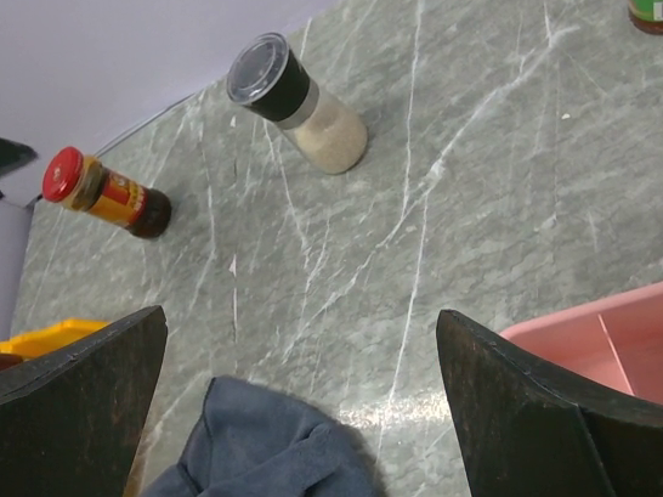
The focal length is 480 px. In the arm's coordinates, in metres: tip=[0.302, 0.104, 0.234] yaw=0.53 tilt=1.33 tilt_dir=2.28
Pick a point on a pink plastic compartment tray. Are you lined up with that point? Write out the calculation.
Pink plastic compartment tray: pixel (628, 342)
Spot straight below the gripper: (509, 395)
Offset right in the picture ≈ 0.075 m
Offset up in the picture ≈ 0.022 m
Picture right, in the arm's axes = (cos(yaw), sin(yaw)) = (cos(0.53), sin(0.53)) = (0.863, 0.506)
Picture up, in the arm's axes = (-sin(yaw), cos(yaw)) = (-0.506, 0.863)
Move = offset right × picture right + offset up × picture up = 0.075 × (0.863, 0.506) + 0.022 × (-0.506, 0.863) = (0.054, 0.057) m
New position = tip + move = (0.302, 0.104) + (0.054, 0.057) = (0.356, 0.161) m
Distance to move = √(0.054² + 0.057²) = 0.079 m
Lined up (within 0.02 m)? 0.079 ≥ 0.02, so no
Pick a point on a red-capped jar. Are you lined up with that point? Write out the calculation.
Red-capped jar: pixel (78, 184)
Spot straight below the gripper: (509, 395)
Offset right in the picture ≈ -0.374 m
Offset up in the picture ≈ 0.233 m
Picture right, in the arm's axes = (cos(yaw), sin(yaw)) = (cos(0.53), sin(0.53)) = (0.863, 0.506)
Picture up, in the arm's axes = (-sin(yaw), cos(yaw)) = (-0.506, 0.863)
Move = offset right × picture right + offset up × picture up = -0.374 × (0.863, 0.506) + 0.233 × (-0.506, 0.863) = (-0.441, 0.012) m
New position = tip + move = (0.302, 0.104) + (-0.441, 0.012) = (-0.139, 0.116) m
Distance to move = √((-0.441)² + 0.012²) = 0.441 m
Lined up (within 0.02 m)? 0.441 ≥ 0.02, so no
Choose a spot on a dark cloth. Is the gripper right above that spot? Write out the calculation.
Dark cloth: pixel (270, 476)
Spot straight below the gripper: (509, 395)
Offset right in the picture ≈ -0.177 m
Offset up in the picture ≈ -0.051 m
Picture right, in the arm's axes = (cos(yaw), sin(yaw)) = (cos(0.53), sin(0.53)) = (0.863, 0.506)
Picture up, in the arm's axes = (-sin(yaw), cos(yaw)) = (-0.506, 0.863)
Move = offset right × picture right + offset up × picture up = -0.177 × (0.863, 0.506) + (-0.051) × (-0.506, 0.863) = (-0.127, -0.134) m
New position = tip + move = (0.302, 0.104) + (-0.127, -0.134) = (0.175, -0.030) m
Distance to move = √((-0.127)² + (-0.134)²) = 0.185 m
Lined up (within 0.02 m)? 0.185 ≥ 0.02, so no
